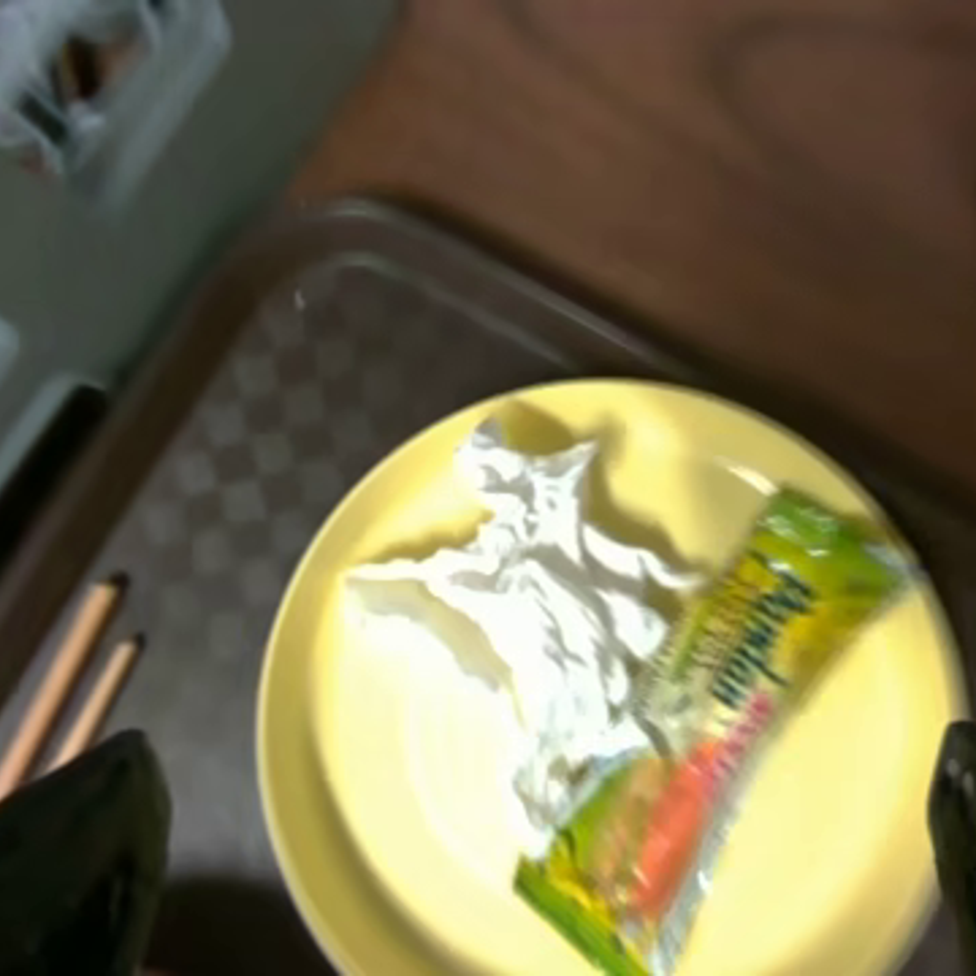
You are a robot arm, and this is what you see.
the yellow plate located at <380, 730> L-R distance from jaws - 4.3 centimetres left
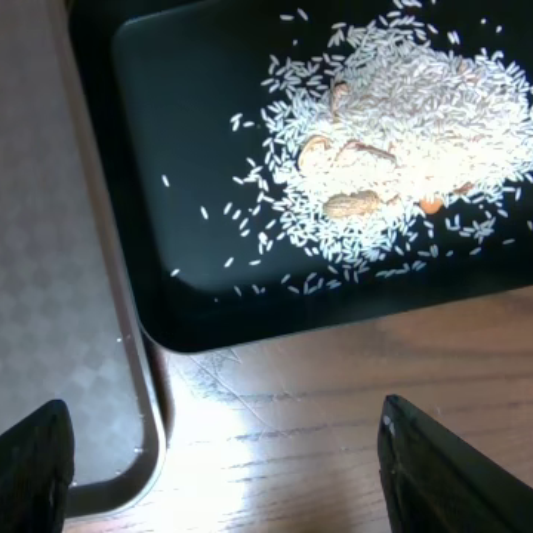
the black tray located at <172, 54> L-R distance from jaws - 2.5 centimetres left
